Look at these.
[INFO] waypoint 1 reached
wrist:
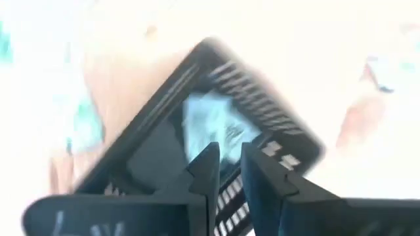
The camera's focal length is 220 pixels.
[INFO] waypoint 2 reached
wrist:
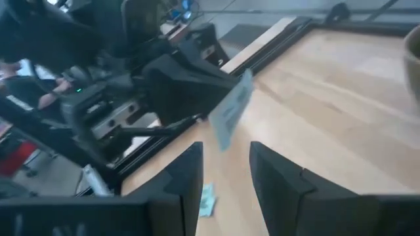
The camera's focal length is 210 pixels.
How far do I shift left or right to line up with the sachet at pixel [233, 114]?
Right by 0.7 cm.
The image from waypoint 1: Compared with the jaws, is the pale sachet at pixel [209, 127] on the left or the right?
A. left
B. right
A
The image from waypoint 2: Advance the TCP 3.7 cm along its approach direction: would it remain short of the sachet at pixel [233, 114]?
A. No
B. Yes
B
